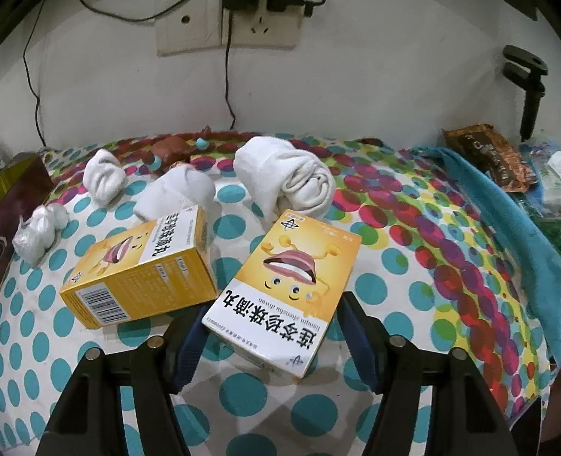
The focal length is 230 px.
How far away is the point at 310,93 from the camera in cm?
24.8

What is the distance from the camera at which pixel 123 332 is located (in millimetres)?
105

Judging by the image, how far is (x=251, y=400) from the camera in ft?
0.299

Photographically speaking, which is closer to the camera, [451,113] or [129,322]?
[129,322]

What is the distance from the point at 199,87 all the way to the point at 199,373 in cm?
29.4

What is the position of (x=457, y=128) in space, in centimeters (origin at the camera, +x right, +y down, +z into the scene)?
(27.7, -15.9, 25.7)

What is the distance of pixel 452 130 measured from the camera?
0.856 feet

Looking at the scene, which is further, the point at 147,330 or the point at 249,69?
the point at 249,69

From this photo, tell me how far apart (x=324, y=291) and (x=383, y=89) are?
272 mm

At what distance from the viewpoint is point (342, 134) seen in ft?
0.945

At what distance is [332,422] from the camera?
0.084 meters

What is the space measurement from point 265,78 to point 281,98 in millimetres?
32

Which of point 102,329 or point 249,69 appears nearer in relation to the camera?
point 102,329

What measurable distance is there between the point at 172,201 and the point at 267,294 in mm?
81

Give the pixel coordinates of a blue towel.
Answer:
(509, 222)

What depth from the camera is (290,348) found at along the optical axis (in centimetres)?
8.3

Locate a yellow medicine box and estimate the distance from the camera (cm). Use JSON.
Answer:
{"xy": [284, 293], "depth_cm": 10.0}

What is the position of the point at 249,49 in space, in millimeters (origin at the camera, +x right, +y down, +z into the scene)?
(-35, -205, 205)

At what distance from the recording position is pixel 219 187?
0.199m
